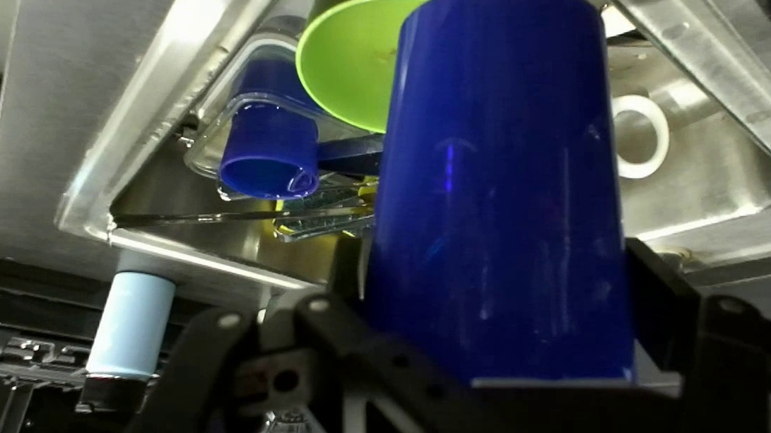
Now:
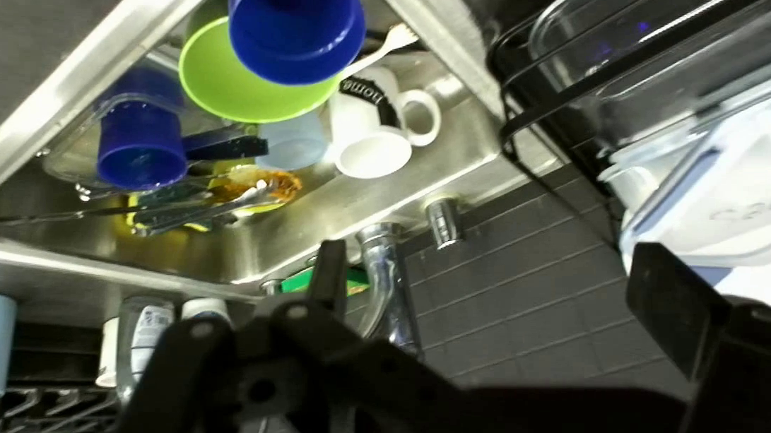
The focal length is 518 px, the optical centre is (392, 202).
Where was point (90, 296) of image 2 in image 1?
[239, 288]
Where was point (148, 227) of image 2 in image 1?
[293, 231]
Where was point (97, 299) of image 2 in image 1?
[248, 292]
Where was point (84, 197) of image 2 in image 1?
[224, 197]
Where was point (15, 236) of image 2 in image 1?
[161, 232]
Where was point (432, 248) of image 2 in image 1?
hidden
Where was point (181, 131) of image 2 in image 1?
[317, 137]
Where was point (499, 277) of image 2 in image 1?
hidden
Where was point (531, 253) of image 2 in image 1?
out of view
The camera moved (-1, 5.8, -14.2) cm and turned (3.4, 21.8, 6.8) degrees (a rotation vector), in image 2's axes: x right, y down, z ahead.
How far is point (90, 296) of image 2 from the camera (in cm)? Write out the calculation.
Same point in image 1: (239, 288)
Lens distortion: small
Without the rotation = (239, 288) rotated by (-3.4, -21.8, -6.8) degrees = (-3, 378)
Disparity in x = -3 - 90 = -93 px
Pixels from centre = -3 - 392 = -395 px
Depth = (focal length × move right - pixels from centre × move ahead) / disparity = (518 × (-1) - (-395) × (-14.2)) / (-93) = (-518 - 5609) / (-93) = -6127 / (-93) = 65.9 cm
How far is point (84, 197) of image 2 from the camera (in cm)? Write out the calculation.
Same point in image 1: (224, 197)
Lens distortion: small
Without the rotation = (224, 197) rotated by (-3.4, -21.8, -6.8) degrees = (-37, 269)
Disparity in x = -37 - 84 = -121 px
Pixels from centre = -37 - 392 = -429 px
Depth = (focal length × move right - pixels from centre × move ahead) / disparity = (518 × (-1) - (-429) × (-14.2)) / (-121) = (-518 - 6091.8) / (-121) = -6609.8 / (-121) = 54.6 cm
